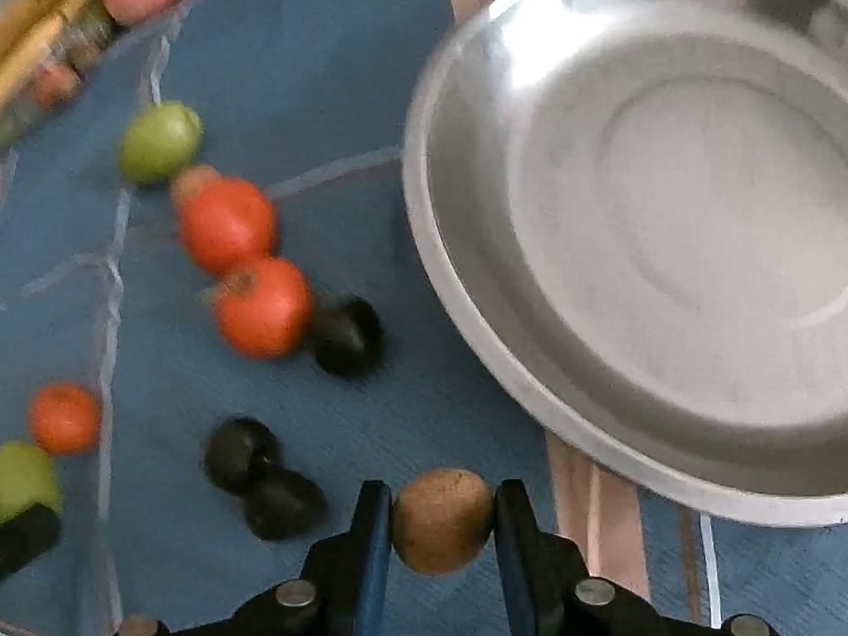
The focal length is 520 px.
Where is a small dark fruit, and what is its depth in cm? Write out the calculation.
Location: (343, 333)
Opposite edges: (334, 305), (361, 375)
Span in the image = √((361 − 334)² + (375 − 305)²) = 75 px
Physical span ≈ 2.4 cm
Depth = focal length × physical span / span in the image = 520 × 2.4 / 75 = 16.6 cm
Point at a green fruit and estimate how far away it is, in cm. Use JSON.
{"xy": [160, 142], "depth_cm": 20.7}
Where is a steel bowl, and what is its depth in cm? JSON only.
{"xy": [703, 211], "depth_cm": 15.7}
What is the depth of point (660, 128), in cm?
16.9
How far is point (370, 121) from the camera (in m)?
0.20
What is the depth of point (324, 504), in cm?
15.8
